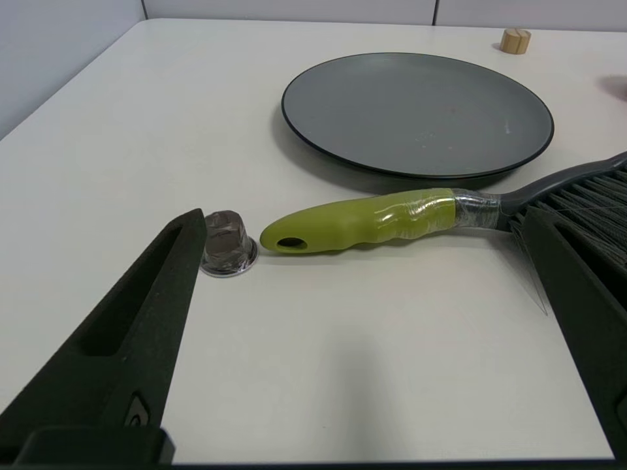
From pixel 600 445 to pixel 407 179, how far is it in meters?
0.196

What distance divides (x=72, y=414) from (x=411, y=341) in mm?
166

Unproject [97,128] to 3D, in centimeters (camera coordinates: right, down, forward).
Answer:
(-18.6, -9.2, 37.4)

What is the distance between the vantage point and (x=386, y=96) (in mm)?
390

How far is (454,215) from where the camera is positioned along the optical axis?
248 mm

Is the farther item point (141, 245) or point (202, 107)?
point (202, 107)

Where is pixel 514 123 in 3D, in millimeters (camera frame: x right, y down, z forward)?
(172, -96, 351)

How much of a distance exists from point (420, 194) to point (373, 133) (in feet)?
0.370

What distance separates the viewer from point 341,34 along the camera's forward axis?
0.560 m

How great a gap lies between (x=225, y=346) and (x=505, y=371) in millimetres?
134

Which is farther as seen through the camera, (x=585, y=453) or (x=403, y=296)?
(x=403, y=296)

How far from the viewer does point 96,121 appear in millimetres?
385

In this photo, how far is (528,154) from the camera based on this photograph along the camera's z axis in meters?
0.309

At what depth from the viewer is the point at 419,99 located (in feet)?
1.270

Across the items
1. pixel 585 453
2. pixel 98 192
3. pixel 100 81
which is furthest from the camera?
pixel 100 81

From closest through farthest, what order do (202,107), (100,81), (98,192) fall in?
(98,192) < (202,107) < (100,81)

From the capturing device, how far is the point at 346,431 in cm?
17.4

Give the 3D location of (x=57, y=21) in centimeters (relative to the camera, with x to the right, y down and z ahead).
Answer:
(-25.9, -21.7, 44.3)

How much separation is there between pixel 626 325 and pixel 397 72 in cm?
38.9

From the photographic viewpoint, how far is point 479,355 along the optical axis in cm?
19.8

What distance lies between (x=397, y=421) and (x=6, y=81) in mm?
426

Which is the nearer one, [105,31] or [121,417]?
[121,417]

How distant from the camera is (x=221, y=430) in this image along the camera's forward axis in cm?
17.6
